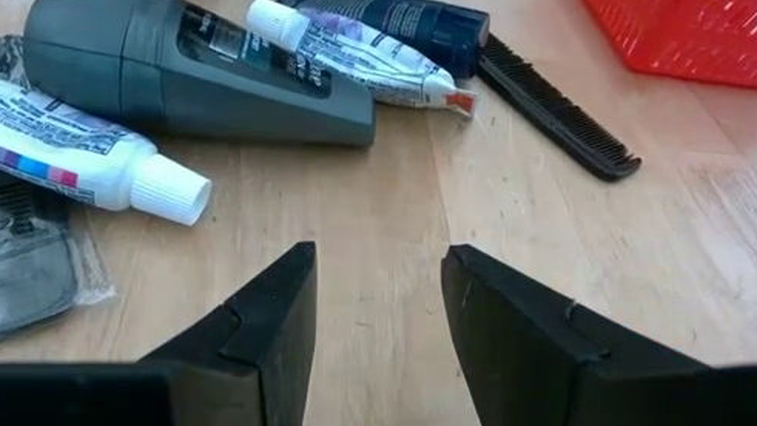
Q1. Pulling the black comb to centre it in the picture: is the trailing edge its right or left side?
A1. right

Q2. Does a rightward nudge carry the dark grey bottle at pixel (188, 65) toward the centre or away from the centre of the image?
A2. toward the centre

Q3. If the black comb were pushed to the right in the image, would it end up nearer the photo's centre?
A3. no

